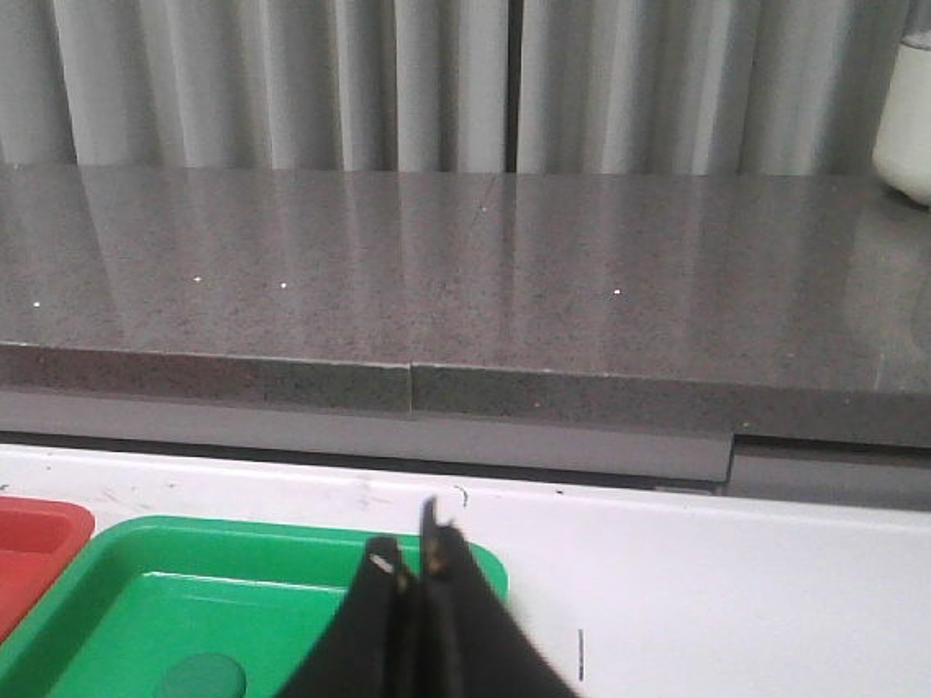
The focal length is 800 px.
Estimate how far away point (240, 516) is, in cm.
57.5
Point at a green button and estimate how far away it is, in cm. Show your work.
Position in the image: (200, 692)
Endpoints: (154, 697), (243, 697)
Size in the image = 243 - 154 = 89 px
Real size ≈ 3.6 cm
Depth = focal length × real size / size in the image = 800 × 3.6 / 89 = 32.4 cm
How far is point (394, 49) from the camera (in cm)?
111.3
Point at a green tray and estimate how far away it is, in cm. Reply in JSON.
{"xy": [164, 589], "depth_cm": 50.5}
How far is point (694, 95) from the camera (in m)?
1.079
